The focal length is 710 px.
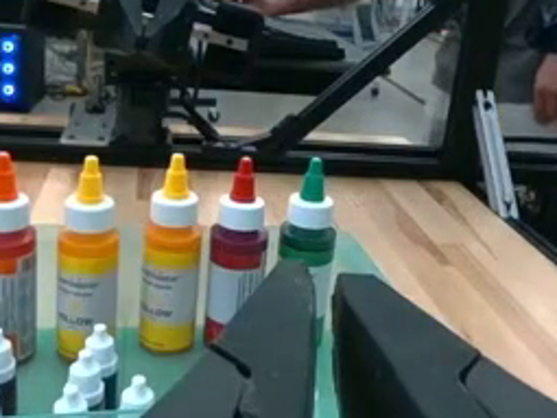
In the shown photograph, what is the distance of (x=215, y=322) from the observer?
388 mm

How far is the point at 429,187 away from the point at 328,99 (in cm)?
12.1

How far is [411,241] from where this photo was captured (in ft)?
1.73

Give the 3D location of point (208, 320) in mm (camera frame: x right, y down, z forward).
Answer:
(-38, 60, 390)

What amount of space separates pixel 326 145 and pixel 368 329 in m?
0.60

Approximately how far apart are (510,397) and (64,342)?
12.63 inches

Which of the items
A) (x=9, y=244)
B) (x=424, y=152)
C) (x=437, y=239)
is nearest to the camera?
(x=9, y=244)

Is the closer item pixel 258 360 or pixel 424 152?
pixel 258 360

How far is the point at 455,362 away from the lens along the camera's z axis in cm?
7.4

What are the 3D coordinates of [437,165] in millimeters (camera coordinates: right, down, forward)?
(148, -41, 661)

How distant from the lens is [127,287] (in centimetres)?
42.1

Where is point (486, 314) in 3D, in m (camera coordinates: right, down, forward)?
(0.130, 0.065, 0.448)

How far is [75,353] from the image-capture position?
0.35 m

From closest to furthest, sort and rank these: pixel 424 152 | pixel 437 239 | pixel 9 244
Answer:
1. pixel 9 244
2. pixel 437 239
3. pixel 424 152

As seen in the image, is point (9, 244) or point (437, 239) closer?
point (9, 244)

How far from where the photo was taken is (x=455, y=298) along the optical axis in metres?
0.46

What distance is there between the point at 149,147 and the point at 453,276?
10.83 inches

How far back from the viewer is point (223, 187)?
22.46 inches

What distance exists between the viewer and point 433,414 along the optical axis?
65 mm

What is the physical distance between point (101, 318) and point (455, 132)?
1.352 feet

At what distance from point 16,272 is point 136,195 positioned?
0.19 metres

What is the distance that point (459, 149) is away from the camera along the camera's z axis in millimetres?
661
